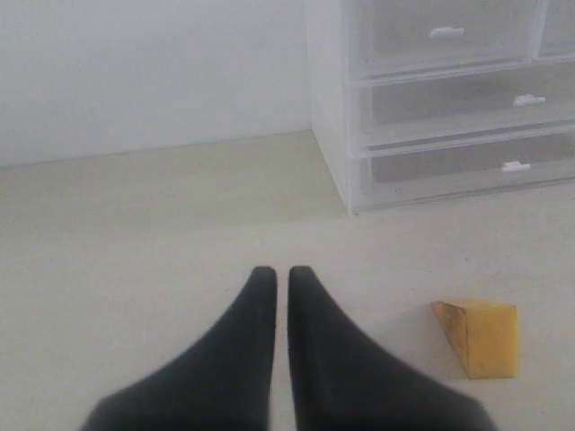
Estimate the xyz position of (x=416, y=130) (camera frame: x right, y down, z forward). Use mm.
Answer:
(132, -66, 449)

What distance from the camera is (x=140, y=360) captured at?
34.4cm

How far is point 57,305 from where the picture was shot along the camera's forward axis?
406 mm

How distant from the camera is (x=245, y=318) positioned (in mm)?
86

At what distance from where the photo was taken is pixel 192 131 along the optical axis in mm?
669

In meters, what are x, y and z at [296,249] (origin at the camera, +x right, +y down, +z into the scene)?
(0.011, 0.054, 0.443)

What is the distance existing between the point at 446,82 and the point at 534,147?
128 mm

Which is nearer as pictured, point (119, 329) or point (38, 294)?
point (119, 329)

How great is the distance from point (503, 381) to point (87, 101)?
1.964 feet

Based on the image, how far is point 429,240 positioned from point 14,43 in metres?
0.572

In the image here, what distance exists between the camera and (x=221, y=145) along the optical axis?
67.1cm

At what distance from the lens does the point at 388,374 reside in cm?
6.6

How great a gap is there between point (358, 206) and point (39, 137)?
1.582 ft

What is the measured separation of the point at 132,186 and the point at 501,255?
0.444 meters

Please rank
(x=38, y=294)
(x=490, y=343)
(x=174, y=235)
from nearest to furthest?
(x=490, y=343), (x=38, y=294), (x=174, y=235)

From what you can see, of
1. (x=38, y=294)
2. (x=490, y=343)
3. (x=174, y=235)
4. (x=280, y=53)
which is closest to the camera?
(x=490, y=343)

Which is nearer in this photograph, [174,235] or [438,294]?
[438,294]

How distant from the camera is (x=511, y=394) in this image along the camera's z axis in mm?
293

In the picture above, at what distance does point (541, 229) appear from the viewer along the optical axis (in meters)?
0.435

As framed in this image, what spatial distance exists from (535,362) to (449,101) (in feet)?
0.801

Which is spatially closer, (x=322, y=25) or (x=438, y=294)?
(x=438, y=294)

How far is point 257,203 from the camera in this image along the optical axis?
0.523 m

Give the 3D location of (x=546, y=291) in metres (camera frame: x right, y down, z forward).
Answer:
(0.214, 0.079, 0.367)
